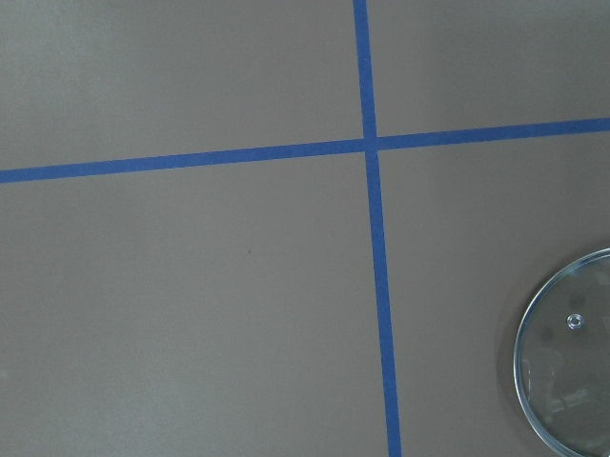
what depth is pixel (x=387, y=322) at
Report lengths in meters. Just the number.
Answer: 0.344
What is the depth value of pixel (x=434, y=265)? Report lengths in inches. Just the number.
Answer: 13.4
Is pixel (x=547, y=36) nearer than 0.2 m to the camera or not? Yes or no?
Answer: No
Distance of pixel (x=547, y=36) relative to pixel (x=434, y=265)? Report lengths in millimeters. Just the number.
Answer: 193
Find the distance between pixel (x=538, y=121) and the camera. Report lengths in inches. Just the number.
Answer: 13.2
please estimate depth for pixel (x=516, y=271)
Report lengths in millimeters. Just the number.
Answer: 339
